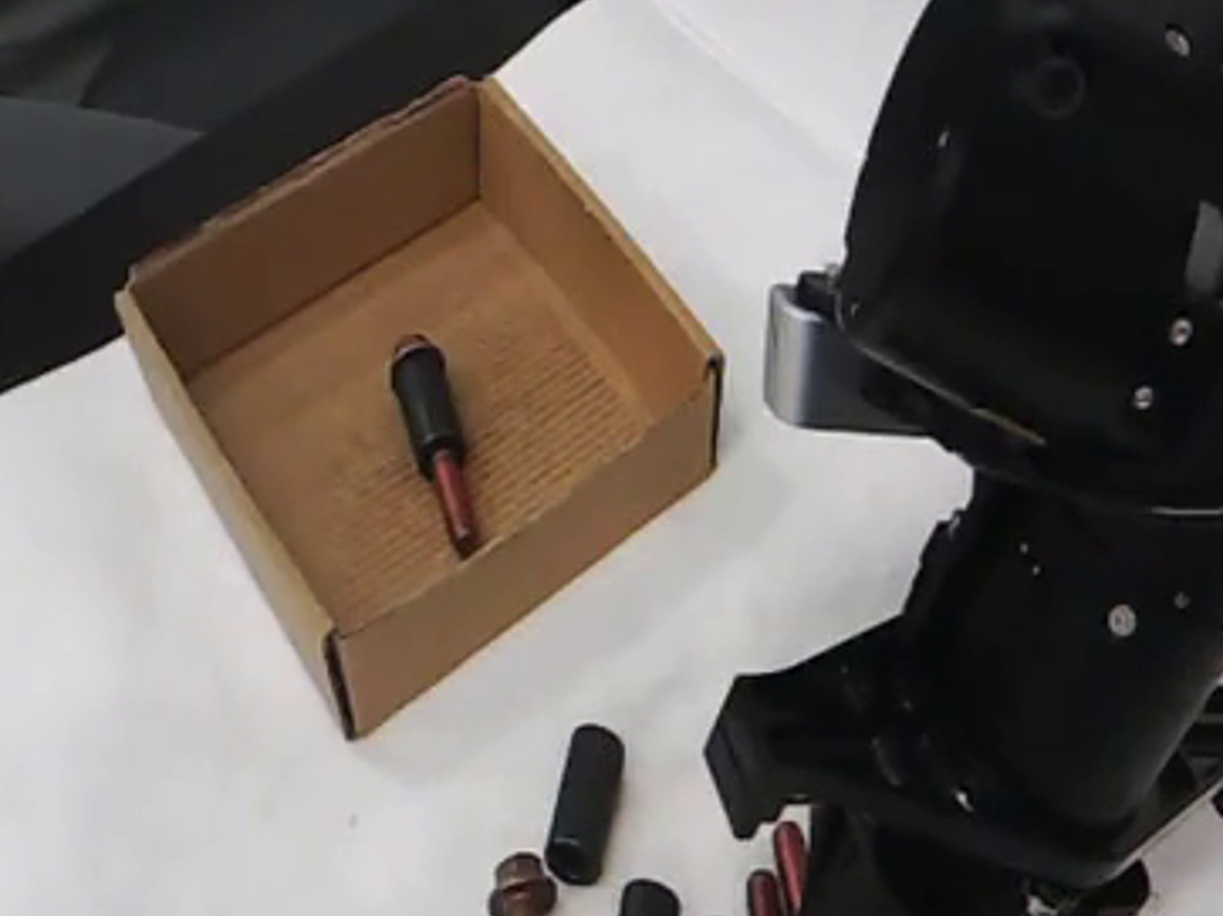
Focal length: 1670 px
> If I'm looking through this camera, how far away is the cardboard box at pixel x=444, y=231? Use a full sentence.
Measured from the camera, the cardboard box at pixel x=444, y=231 is 22.4 inches away.
> What would you say the width of the cardboard box at pixel x=444, y=231 is? Use a full sentence.
The cardboard box at pixel x=444, y=231 has a width of 5.7 inches.
